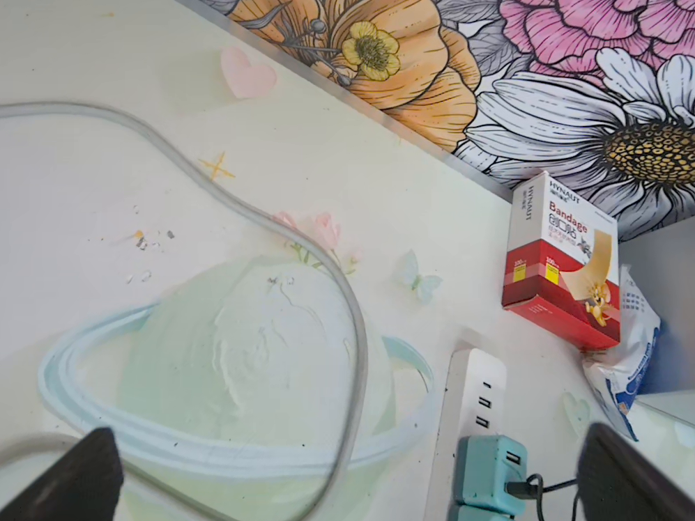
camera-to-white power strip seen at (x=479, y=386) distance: 0.40 metres
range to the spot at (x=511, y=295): 0.45 metres
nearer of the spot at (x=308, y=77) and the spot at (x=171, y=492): The spot at (x=171, y=492)
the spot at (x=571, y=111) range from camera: 0.42 metres
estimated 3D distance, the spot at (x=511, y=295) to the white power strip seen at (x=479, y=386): 0.10 metres
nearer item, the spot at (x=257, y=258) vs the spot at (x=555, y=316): The spot at (x=257, y=258)
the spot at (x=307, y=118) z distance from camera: 0.42 metres
